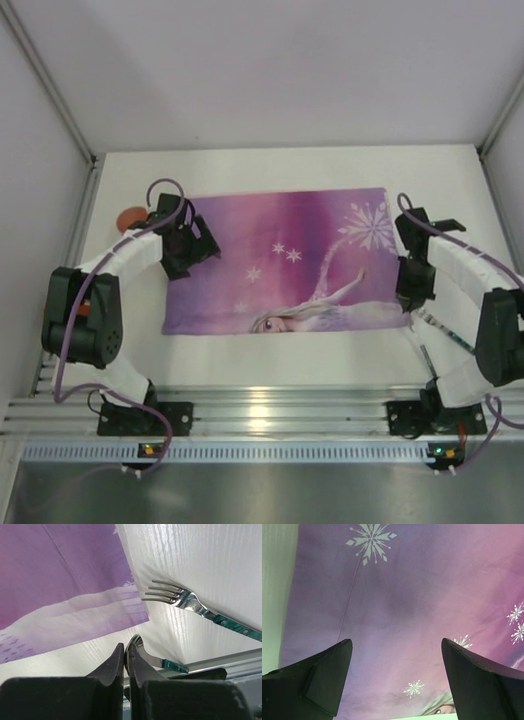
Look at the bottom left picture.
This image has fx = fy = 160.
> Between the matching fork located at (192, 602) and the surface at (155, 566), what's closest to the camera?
the surface at (155, 566)
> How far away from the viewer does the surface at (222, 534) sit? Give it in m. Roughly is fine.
0.13 meters
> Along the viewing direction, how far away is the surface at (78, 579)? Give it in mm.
141 millimeters
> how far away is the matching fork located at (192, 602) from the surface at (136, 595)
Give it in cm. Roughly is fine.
6 centimeters
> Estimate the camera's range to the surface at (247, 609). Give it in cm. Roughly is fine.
19 centimeters
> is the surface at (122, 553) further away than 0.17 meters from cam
no
